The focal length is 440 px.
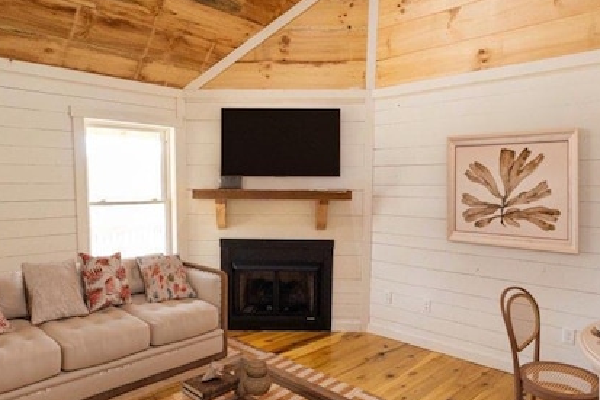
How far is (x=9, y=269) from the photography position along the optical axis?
3309mm

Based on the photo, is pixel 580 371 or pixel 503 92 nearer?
pixel 580 371

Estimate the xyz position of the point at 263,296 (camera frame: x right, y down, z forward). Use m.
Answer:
(-0.39, 0.99, 4.48)

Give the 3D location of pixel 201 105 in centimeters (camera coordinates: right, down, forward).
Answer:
(-102, -96, 443)

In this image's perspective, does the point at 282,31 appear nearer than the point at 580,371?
No

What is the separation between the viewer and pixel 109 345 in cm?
280

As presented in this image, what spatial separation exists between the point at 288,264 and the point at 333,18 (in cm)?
245

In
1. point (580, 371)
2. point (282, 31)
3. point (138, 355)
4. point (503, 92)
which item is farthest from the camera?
point (282, 31)

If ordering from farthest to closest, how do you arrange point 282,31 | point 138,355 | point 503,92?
point 282,31
point 503,92
point 138,355

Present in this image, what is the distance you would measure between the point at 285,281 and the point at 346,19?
2.66 meters

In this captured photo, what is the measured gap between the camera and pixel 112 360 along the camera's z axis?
2.83 metres

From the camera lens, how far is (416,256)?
4.12 m

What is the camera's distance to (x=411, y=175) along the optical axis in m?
4.13

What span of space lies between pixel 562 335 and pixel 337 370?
168 cm

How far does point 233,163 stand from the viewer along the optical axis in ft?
14.2

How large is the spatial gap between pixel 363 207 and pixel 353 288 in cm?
83

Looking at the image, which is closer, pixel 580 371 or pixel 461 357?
pixel 580 371

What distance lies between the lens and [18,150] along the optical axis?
333 cm

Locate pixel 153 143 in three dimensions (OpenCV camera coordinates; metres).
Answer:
(-1.51, -0.58, 4.37)

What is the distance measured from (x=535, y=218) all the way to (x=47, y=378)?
139 inches

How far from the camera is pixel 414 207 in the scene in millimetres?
4119

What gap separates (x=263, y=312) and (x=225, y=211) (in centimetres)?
110

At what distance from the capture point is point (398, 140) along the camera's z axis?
165 inches
